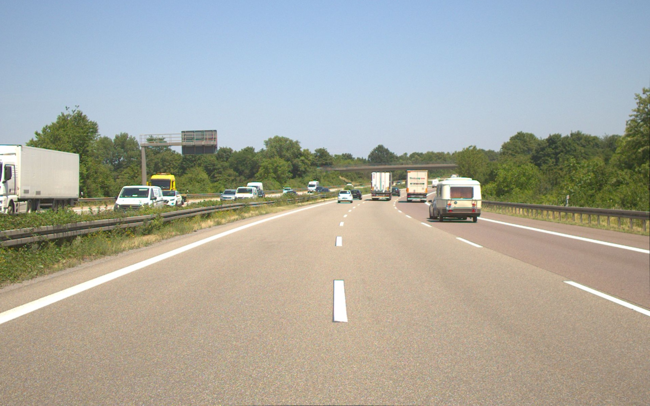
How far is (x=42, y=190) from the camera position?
6621cm

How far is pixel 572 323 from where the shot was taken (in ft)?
44.2

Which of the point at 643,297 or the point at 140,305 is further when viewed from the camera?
the point at 643,297

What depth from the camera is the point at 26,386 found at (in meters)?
8.93

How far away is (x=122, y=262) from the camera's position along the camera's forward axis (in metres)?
24.0

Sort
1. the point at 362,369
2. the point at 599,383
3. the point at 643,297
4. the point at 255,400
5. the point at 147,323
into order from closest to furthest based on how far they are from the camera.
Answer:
1. the point at 255,400
2. the point at 599,383
3. the point at 362,369
4. the point at 147,323
5. the point at 643,297

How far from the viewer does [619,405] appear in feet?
27.1

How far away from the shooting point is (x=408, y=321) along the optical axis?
13455mm

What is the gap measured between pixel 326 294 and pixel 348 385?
7795 mm

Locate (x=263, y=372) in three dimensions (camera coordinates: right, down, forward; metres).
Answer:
(-0.49, 1.42, 9.58)

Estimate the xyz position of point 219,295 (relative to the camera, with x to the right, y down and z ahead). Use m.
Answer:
(-1.47, 1.37, 16.47)

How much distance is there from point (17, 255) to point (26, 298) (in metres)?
5.47

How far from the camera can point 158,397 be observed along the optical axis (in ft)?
27.7

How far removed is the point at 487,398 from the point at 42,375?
362 centimetres

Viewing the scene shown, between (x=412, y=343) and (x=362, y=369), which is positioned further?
(x=412, y=343)

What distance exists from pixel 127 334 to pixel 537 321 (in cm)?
473

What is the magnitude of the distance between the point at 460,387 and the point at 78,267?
50.0 feet

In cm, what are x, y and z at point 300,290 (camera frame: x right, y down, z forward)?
(-34, 137, 1753)

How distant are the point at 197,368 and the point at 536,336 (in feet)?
13.2

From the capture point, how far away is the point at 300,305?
15.1 metres

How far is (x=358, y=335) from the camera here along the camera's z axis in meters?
12.1

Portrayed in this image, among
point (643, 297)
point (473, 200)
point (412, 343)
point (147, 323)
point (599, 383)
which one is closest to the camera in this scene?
point (599, 383)

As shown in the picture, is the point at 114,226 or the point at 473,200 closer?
the point at 114,226
